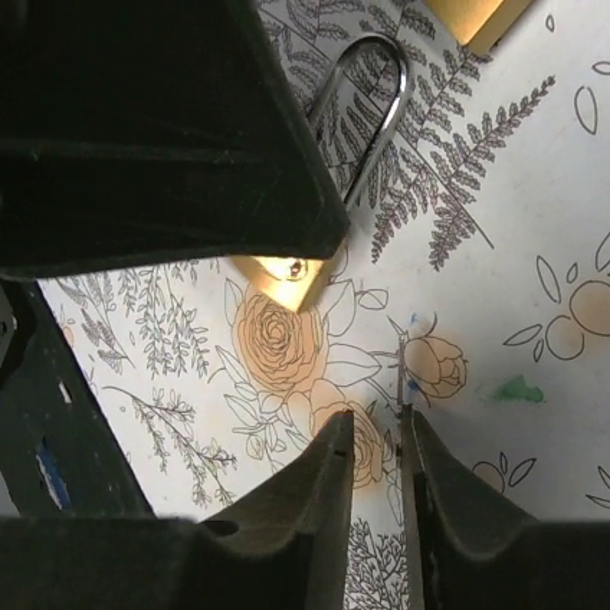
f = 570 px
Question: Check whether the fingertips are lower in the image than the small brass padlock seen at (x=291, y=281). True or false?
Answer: True.

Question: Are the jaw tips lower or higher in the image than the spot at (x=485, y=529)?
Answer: Higher.

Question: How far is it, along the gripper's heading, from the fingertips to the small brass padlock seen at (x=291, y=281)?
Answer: Approximately 3.4 centimeters.

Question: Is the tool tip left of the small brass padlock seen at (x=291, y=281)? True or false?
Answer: False

